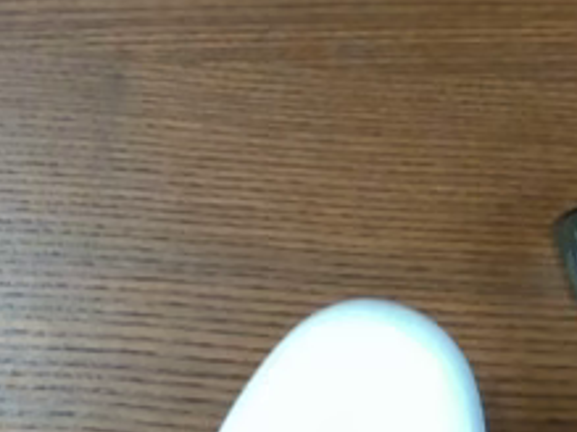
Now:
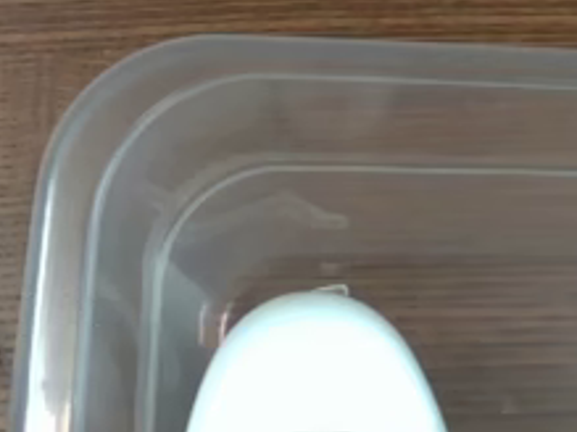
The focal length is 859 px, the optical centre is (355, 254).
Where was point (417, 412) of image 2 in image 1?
on the gripper
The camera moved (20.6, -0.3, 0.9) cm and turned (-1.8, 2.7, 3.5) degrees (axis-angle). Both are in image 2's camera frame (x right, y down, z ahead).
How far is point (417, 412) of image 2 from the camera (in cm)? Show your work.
In image 1: it moves with the camera, so can't triangulate
Depth by eye: about 9.0 cm
